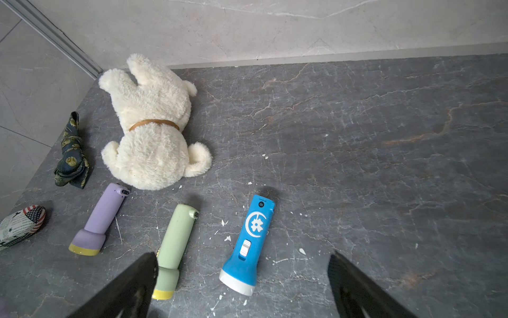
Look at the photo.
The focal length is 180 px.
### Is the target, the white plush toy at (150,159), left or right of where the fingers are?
Left.

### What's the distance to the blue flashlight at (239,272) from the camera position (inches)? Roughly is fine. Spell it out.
Nine inches.

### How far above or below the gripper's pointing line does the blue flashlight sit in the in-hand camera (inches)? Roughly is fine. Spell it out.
Five inches down.

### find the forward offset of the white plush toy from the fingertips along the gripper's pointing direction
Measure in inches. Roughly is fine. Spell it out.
Seven inches.

